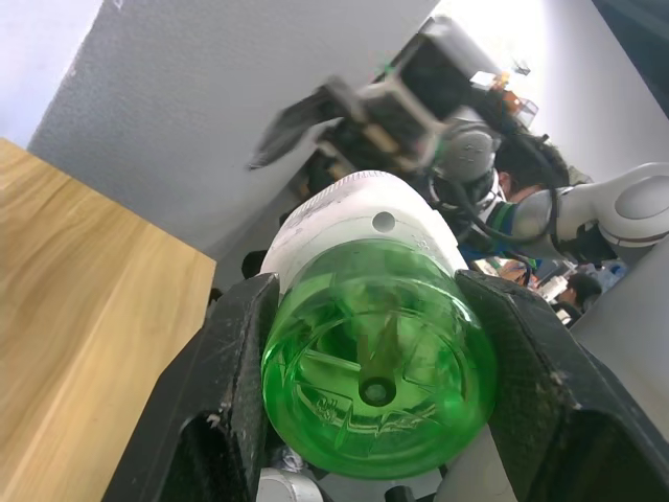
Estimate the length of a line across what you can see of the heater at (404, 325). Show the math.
True size ≈ 3.9 cm
Edges: (273, 325), (481, 325)
Apparent size = 481 − 273 = 208 px
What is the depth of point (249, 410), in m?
0.07
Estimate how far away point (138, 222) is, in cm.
53.1
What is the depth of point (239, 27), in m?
0.63
